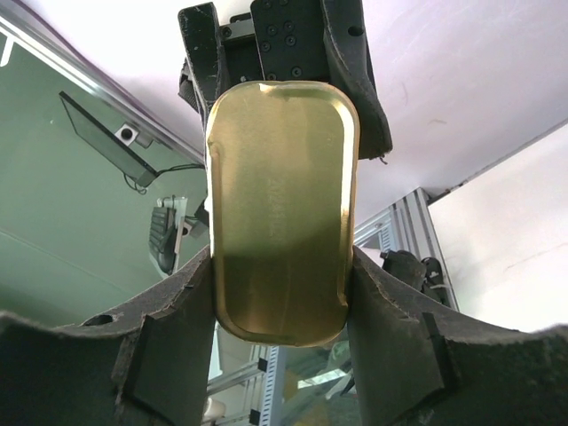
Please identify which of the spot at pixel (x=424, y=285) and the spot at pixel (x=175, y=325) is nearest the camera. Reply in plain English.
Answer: Looking at the spot at pixel (x=424, y=285) and the spot at pixel (x=175, y=325), the camera sits closer to the spot at pixel (x=175, y=325).
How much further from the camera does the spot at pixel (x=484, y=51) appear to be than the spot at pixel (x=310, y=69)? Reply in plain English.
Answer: The range offset of the spot at pixel (x=484, y=51) beyond the spot at pixel (x=310, y=69) is 40.7 cm.
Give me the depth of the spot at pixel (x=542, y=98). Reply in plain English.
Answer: The spot at pixel (x=542, y=98) sits 64.3 cm from the camera.
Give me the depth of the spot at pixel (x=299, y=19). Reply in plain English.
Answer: In this image, the depth of the spot at pixel (x=299, y=19) is roughly 19.4 cm.
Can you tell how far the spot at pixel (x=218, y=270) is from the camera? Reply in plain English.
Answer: The spot at pixel (x=218, y=270) appears at a camera distance of 12.3 cm.
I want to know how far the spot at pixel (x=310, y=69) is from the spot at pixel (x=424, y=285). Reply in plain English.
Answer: The distance of the spot at pixel (x=310, y=69) from the spot at pixel (x=424, y=285) is about 46.3 cm.
